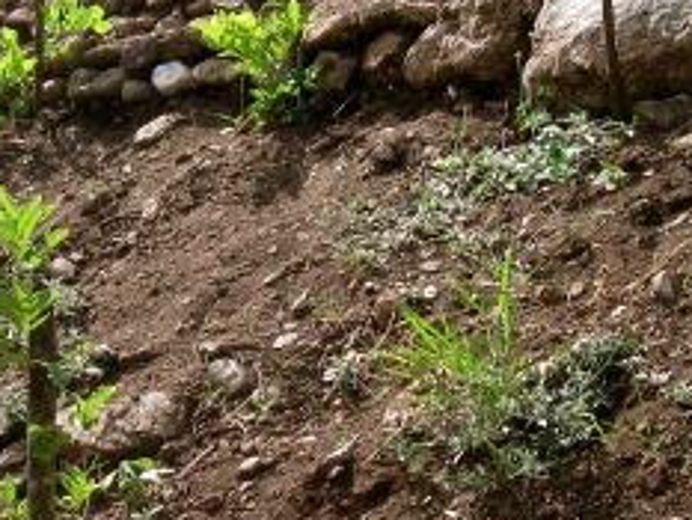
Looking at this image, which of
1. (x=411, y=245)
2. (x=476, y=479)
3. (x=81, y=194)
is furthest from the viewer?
(x=81, y=194)

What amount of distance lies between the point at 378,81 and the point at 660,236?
1.25m

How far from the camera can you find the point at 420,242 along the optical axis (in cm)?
376

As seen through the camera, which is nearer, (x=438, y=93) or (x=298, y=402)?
(x=298, y=402)

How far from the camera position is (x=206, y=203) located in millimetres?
4362

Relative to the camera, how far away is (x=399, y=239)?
3778 millimetres

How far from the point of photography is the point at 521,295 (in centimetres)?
345

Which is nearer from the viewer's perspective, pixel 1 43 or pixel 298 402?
pixel 298 402

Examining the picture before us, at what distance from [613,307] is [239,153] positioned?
1568 mm

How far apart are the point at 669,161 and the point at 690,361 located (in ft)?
2.41

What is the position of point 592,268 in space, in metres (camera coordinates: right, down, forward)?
(0.54, 0.02, 3.44)

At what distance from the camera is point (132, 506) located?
3258 millimetres

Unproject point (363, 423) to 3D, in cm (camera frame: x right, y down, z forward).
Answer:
(4, 35, 330)

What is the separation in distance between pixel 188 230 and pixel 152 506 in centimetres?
119

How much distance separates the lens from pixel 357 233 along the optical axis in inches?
153

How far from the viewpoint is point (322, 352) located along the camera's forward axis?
11.6ft

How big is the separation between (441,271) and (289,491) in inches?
27.9

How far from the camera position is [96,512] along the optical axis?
10.8ft

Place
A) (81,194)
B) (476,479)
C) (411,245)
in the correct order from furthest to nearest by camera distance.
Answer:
(81,194)
(411,245)
(476,479)

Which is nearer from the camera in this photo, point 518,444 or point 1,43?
point 518,444

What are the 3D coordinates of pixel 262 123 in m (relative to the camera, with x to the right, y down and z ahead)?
(-0.25, -0.41, 4.55)

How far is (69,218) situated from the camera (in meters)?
4.53

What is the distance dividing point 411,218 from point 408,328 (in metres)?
0.45
